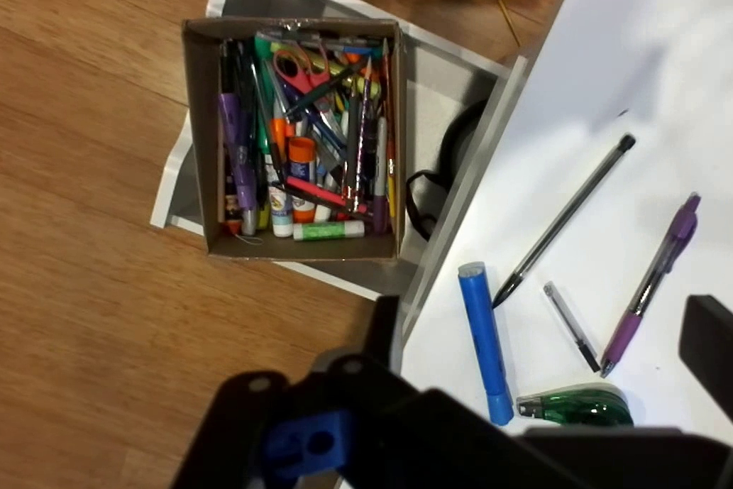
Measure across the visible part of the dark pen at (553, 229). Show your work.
True size ≈ 14.0 cm
Opposite edges: (492, 305), (631, 135)
Size in the image = √((631 - 492)² + (305 - 135)²) = 220 px
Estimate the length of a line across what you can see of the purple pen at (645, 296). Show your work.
True size ≈ 13.8 cm
Opposite edges: (604, 376), (699, 196)
Size in the image = √((699 - 604)² + (376 - 196)²) = 204 px
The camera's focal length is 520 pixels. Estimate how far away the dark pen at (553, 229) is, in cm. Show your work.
Distance from the camera = focal length · true size / size in the image = 520 · 14.0 / 220 = 33.1 cm
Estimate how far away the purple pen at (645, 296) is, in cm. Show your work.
Distance from the camera = focal length · true size / size in the image = 520 · 13.8 / 204 = 35.2 cm
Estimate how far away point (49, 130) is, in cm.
106.0
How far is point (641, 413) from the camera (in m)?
0.39
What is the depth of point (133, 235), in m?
1.13
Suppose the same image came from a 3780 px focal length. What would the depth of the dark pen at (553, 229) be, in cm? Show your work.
Distance from the camera = focal length · true size / size in the image = 3780 · 14.0 / 220 = 240.5 cm
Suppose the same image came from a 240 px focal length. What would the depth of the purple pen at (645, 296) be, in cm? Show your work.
Distance from the camera = focal length · true size / size in the image = 240 · 13.8 / 204 = 16.2 cm
